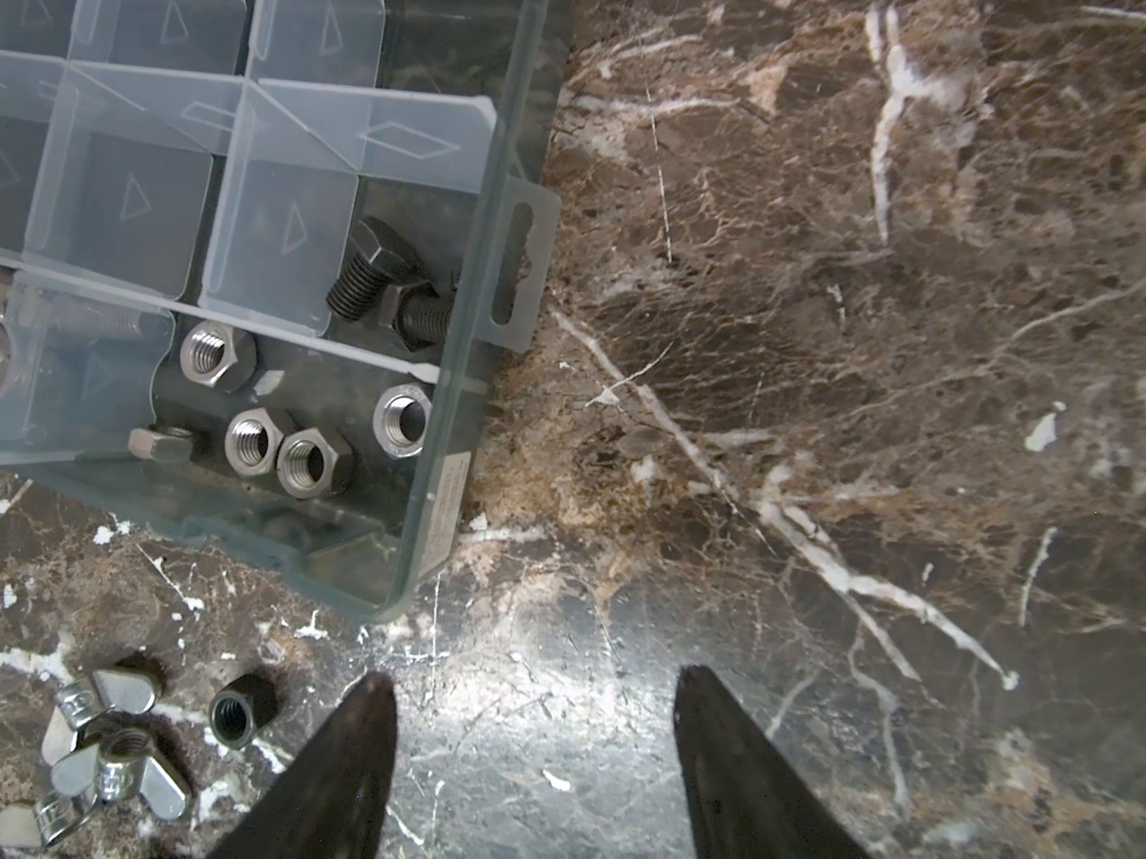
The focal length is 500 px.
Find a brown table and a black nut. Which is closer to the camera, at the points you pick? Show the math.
Brown table: pixel (902, 360), depth ≈ 15.1 cm
Black nut: pixel (241, 711), depth ≈ 19.7 cm
Compare the depths: 15.1 < 19.7
Closer to the camera: brown table
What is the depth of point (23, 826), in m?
0.207
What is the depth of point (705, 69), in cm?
16.8
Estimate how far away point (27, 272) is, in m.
0.157
